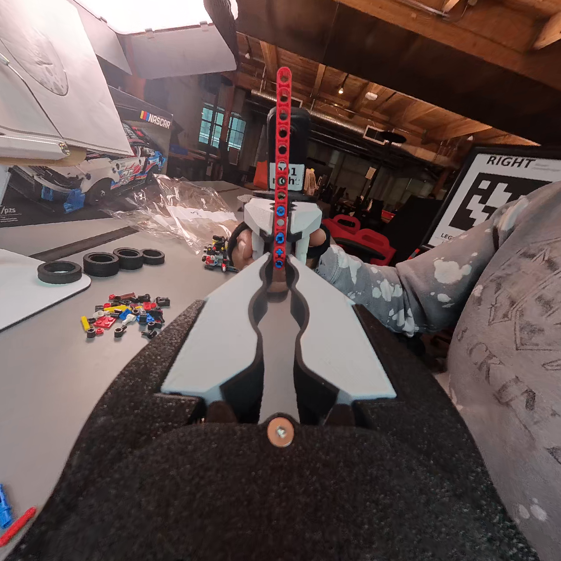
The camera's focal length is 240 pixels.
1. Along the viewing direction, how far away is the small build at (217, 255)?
491mm.
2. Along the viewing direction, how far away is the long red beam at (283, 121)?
130mm.
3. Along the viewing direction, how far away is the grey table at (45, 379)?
200mm.
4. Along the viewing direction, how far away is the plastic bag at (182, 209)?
577mm.
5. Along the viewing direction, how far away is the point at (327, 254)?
340mm.
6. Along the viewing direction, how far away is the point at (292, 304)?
108mm.
